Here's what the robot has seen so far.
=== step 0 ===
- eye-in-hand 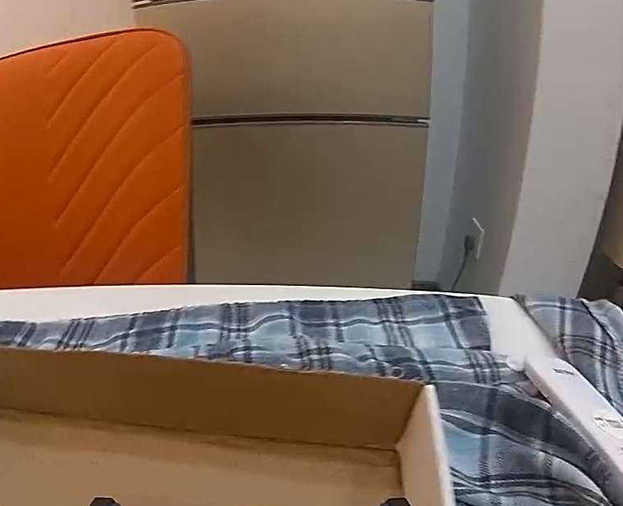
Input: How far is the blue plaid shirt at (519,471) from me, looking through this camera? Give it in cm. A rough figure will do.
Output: 19 centimetres
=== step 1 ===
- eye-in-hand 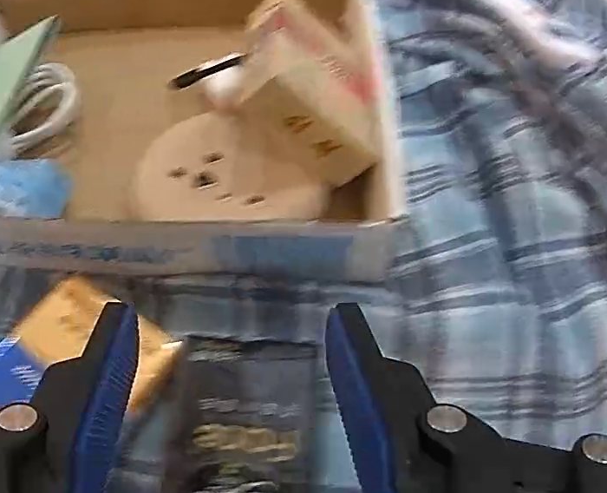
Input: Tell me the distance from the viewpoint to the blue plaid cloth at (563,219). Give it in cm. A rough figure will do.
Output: 22 centimetres
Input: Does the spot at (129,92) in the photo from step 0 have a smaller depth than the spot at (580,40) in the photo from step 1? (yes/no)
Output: no
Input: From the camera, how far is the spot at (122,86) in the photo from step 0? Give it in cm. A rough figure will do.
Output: 45 centimetres
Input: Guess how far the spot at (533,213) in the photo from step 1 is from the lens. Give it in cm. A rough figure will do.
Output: 22 centimetres
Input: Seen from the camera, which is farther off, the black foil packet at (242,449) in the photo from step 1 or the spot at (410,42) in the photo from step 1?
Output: the spot at (410,42) in the photo from step 1
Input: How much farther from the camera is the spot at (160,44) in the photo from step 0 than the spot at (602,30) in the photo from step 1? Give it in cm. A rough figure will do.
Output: 15 centimetres
